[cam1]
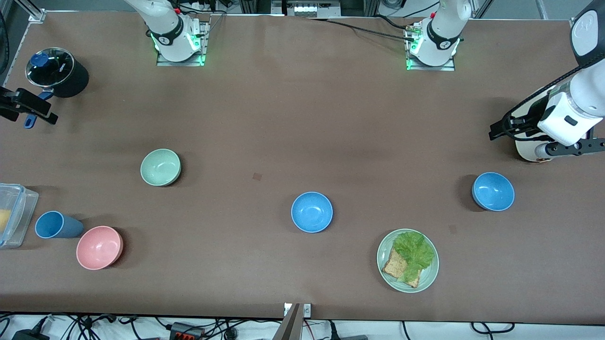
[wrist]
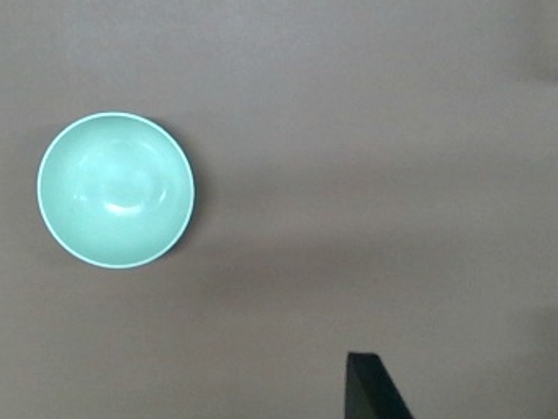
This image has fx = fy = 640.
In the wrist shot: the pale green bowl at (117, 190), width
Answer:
Approx. 13.9 cm
